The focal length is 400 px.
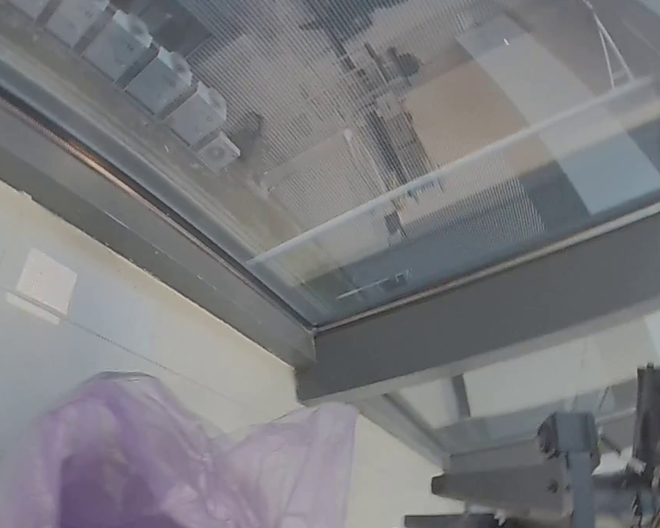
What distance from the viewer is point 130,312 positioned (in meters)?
0.49

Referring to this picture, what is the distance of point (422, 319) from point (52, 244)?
651 mm

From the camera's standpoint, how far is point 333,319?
896 mm

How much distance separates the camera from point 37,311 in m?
0.36

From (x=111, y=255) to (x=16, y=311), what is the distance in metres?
0.17

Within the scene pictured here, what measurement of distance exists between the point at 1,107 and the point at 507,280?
2.698 feet

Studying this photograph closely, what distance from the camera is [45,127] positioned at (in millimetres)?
413

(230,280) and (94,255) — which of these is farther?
(230,280)

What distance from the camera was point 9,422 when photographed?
280 mm

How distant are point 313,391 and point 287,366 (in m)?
0.08

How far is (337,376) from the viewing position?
0.81 metres

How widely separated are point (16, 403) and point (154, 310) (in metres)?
0.26

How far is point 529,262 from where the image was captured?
76.0 centimetres

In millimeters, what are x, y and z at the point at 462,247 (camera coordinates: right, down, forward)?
(260, -35, 832)

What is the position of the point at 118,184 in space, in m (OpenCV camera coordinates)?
(-0.271, -0.116, 0.494)

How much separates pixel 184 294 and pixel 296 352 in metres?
0.29

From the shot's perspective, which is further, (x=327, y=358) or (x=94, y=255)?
(x=327, y=358)

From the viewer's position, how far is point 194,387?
1.825ft

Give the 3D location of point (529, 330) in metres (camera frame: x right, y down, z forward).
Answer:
(0.343, 0.099, 0.694)

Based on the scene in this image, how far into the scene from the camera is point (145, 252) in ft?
1.69
